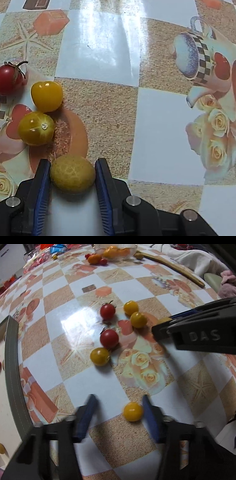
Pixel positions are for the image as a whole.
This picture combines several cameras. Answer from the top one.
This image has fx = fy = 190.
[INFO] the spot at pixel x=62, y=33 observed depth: 6 inches
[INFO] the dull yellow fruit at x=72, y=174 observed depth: 4 inches
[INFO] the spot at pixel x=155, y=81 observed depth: 6 inches
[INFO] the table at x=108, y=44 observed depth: 6 inches
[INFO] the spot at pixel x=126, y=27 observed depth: 6 inches
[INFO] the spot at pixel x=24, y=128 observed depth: 4 inches
